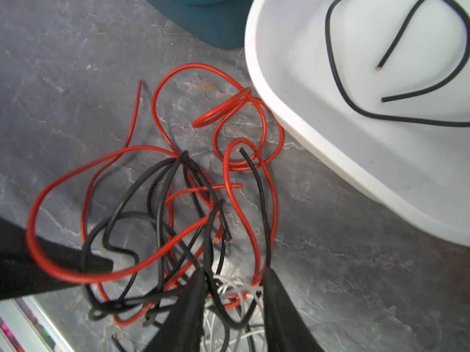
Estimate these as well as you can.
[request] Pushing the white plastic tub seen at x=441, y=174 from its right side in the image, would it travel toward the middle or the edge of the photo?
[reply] The middle
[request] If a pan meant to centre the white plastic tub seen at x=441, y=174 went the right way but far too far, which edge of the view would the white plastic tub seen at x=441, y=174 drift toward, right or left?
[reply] Left
